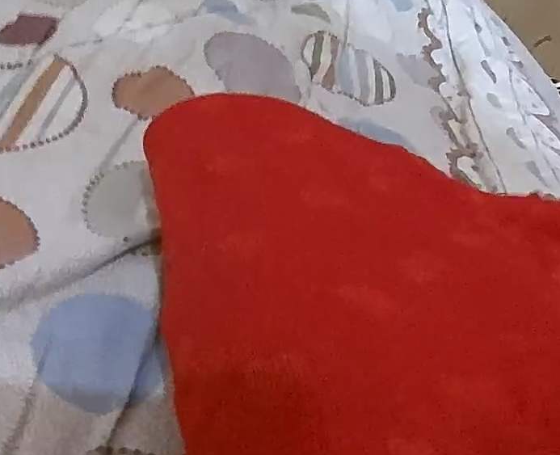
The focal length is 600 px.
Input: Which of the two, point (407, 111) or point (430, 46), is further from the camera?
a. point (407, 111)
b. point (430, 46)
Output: b.
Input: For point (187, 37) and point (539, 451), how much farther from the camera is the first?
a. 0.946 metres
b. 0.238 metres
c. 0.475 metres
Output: b.
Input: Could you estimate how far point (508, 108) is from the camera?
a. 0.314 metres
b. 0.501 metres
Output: b.
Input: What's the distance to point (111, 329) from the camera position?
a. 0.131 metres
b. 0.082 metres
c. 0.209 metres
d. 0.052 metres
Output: c.
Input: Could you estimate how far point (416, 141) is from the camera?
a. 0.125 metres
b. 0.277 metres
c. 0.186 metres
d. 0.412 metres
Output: d.
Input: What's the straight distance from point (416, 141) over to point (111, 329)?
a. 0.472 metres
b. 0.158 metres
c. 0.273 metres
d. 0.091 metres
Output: c.
